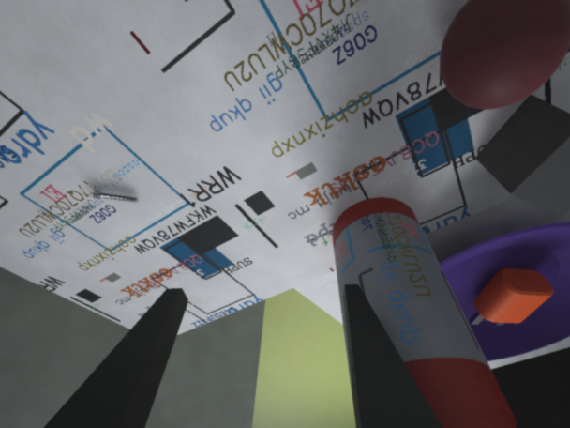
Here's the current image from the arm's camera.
[INFO] measured fingertip distance to the ball: 12 cm.
[INFO] the bottle left-right relation to gripper: Right.
[INFO] L/R of the block w.r.t. gripper: Right.
[INFO] estimated depth of the bottle: 10 cm.
[INFO] fingertips to point (313,112): 9 cm.
